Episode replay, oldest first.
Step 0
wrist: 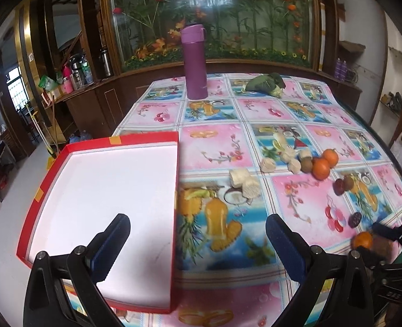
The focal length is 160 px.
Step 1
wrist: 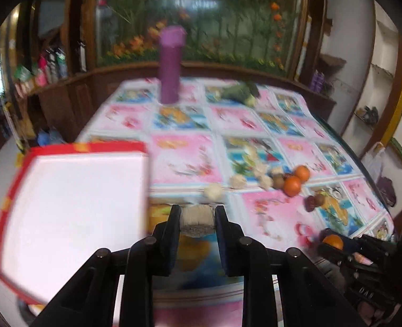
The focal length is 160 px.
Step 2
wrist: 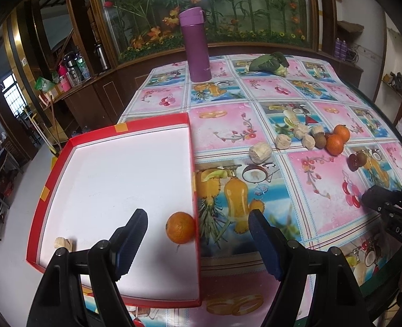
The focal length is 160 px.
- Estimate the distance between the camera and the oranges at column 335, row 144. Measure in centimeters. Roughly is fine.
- approximately 18 cm
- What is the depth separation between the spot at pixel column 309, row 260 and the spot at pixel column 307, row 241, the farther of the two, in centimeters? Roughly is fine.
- approximately 8 cm
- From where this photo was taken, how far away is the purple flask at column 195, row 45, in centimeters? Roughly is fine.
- approximately 35 cm
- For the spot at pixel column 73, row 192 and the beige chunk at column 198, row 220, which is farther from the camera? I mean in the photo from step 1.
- the spot at pixel column 73, row 192
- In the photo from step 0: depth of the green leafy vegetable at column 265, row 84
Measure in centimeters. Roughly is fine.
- approximately 45 cm
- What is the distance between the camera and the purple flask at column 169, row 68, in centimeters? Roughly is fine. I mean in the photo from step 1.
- approximately 37 cm
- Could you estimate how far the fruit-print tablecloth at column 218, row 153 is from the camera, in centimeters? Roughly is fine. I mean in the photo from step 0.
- approximately 28 cm
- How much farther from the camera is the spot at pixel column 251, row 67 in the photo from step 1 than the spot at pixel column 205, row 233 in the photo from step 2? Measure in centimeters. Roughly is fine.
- 105 cm
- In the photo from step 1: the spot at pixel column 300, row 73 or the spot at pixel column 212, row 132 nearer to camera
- the spot at pixel column 212, row 132
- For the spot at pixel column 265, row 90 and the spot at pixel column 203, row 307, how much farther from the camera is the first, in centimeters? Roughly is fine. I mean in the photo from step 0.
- approximately 35 cm
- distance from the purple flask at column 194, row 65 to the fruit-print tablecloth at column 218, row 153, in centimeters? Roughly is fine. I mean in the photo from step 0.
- approximately 28 cm
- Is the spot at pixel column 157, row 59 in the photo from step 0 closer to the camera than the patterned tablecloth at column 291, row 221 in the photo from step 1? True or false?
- false
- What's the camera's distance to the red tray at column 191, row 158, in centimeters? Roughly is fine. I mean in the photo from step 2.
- approximately 20 cm
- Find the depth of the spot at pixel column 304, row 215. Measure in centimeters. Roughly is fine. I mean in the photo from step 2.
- approximately 15 cm
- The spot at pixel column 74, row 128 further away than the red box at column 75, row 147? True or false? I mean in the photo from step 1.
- true
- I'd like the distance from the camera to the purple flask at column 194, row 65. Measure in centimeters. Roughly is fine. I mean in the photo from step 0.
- approximately 39 cm
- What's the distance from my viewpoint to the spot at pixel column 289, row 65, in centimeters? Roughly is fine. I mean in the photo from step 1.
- approximately 118 cm
